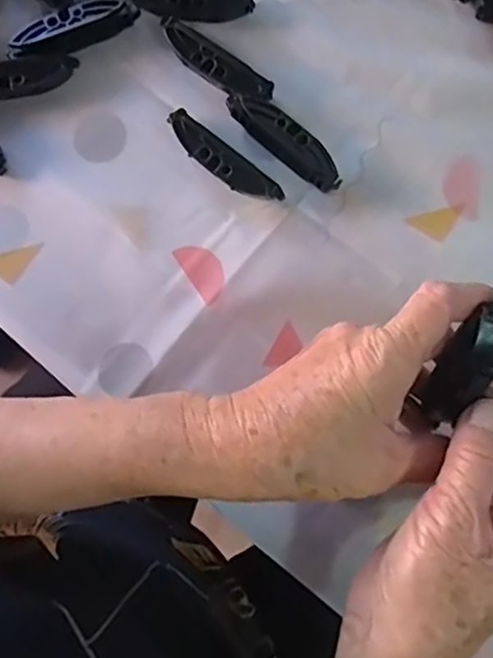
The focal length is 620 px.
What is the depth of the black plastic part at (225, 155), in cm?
36.4
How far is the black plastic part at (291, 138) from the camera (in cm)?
36.6
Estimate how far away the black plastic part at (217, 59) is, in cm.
37.2
